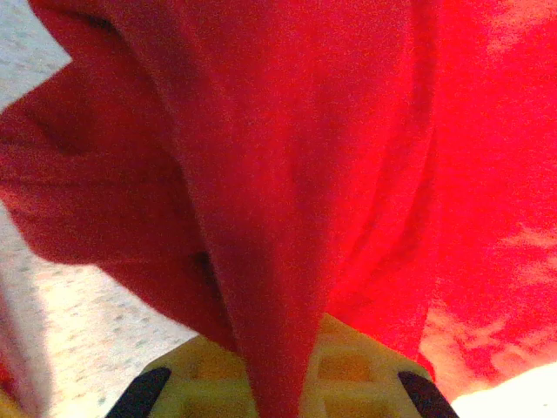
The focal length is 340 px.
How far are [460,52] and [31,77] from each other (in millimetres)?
200

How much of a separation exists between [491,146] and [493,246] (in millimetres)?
51

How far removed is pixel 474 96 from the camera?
0.163m

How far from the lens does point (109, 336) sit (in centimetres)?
17.7

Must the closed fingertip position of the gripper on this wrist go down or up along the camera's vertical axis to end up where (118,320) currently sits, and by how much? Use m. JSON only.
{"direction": "down", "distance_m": 0.025}

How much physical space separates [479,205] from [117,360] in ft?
0.674

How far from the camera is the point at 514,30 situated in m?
0.155

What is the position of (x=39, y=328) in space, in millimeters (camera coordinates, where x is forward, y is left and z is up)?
(173, 123, -62)

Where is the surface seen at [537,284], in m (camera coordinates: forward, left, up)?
(0.171, -0.132, -0.039)

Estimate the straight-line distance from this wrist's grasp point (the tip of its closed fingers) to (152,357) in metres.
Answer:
0.120

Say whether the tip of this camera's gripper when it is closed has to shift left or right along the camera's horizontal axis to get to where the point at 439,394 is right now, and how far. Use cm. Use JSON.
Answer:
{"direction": "right", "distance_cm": 2.6}

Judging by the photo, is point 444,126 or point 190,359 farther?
point 444,126

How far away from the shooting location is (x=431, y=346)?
0.592ft

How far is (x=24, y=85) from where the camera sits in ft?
0.509

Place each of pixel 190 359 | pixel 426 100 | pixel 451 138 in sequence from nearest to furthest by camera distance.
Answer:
pixel 190 359 < pixel 426 100 < pixel 451 138

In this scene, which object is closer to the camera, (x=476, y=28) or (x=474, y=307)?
(x=476, y=28)

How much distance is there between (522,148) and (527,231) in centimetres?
4.1

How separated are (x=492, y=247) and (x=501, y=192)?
28mm

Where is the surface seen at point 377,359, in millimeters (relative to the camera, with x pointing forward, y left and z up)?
(66, -19, -30)

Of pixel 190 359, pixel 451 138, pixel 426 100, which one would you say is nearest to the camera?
pixel 190 359

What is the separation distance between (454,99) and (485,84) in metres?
0.016

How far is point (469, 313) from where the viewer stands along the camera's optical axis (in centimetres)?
17.6

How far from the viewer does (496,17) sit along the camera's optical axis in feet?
0.508

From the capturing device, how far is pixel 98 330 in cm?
17.6

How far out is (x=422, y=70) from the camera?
0.145m

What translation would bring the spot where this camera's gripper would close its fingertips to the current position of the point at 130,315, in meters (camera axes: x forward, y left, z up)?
(0.083, 0.079, -0.022)

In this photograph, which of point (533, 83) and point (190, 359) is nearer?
point (190, 359)
